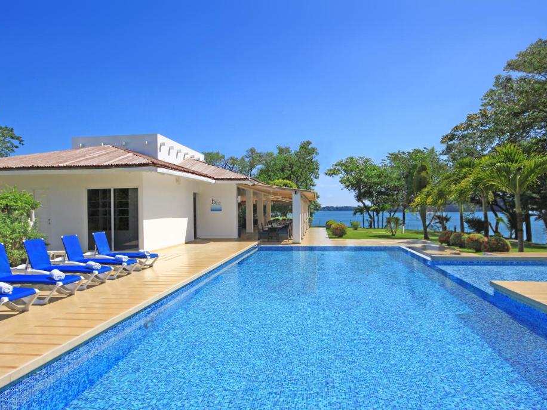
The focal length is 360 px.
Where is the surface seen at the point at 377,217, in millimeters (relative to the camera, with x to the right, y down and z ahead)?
(9841, 1185, 34442)

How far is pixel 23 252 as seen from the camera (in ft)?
28.2

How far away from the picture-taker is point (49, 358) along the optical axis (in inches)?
148

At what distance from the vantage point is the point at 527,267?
10918 millimetres

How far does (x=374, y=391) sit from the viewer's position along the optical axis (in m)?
3.71

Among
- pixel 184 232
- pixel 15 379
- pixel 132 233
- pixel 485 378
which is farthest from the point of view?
pixel 184 232

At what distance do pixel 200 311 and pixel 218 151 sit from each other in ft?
144

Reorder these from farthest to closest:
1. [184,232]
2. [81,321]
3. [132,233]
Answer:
[184,232]
[132,233]
[81,321]

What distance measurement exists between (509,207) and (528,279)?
768 inches

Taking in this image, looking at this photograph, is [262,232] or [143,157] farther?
[262,232]

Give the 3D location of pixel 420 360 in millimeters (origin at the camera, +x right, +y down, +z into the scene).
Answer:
(1780, 1894, 4428)

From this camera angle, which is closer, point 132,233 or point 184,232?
point 132,233

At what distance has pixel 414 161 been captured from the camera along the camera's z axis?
3608cm

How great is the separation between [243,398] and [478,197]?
871 inches

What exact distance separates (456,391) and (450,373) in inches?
16.8

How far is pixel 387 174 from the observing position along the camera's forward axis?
34.2m

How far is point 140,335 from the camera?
205 inches

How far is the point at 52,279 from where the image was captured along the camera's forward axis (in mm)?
5847

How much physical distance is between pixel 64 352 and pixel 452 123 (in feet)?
94.0

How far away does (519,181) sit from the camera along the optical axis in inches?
483

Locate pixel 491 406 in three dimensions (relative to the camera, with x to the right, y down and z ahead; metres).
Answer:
(2.04, 1.88, 3.42)

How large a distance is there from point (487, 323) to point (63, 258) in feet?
28.7

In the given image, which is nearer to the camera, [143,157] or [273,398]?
[273,398]
